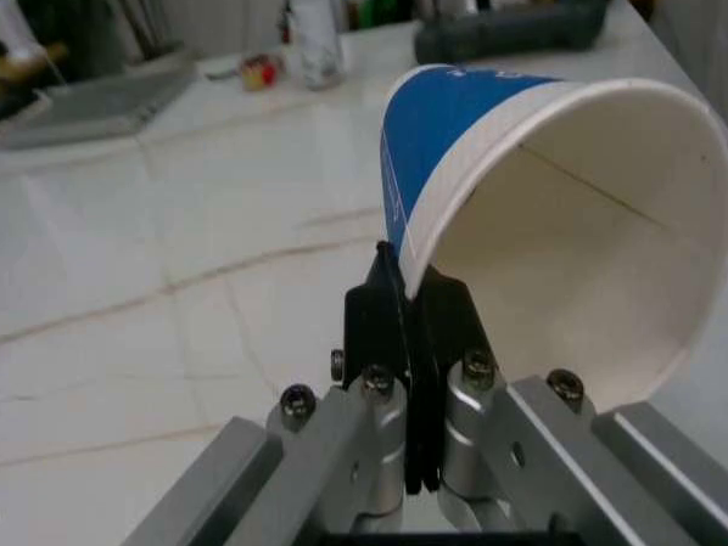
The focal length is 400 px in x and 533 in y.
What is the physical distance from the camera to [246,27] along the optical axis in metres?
2.41

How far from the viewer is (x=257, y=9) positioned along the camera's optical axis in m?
2.35

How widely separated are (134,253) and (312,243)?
174mm

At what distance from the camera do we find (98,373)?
0.854 ft

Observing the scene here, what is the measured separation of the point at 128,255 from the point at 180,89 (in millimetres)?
402

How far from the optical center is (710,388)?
0.581ft

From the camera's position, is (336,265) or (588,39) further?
(588,39)

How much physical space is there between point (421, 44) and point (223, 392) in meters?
0.40

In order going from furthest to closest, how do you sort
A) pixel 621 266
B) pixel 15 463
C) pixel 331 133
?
pixel 331 133, pixel 15 463, pixel 621 266

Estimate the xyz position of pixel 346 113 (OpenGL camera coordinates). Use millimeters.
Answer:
(-22, 141, -467)

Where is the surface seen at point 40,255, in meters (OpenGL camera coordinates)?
(-0.326, 0.013, -0.389)

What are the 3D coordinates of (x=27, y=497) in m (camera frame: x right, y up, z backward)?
(-0.181, -0.091, -0.208)

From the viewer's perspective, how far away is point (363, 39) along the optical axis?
65.9cm

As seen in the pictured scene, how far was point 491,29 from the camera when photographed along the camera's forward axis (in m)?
0.46

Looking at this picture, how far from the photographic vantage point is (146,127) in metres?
0.59

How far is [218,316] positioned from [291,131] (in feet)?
0.79

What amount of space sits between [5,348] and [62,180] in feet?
0.95

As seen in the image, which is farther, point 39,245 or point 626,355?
point 39,245

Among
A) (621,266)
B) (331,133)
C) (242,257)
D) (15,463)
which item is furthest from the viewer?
(331,133)

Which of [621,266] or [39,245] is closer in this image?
[621,266]

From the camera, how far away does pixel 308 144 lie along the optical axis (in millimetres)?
429

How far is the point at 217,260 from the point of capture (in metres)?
0.32

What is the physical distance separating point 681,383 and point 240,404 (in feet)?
0.71
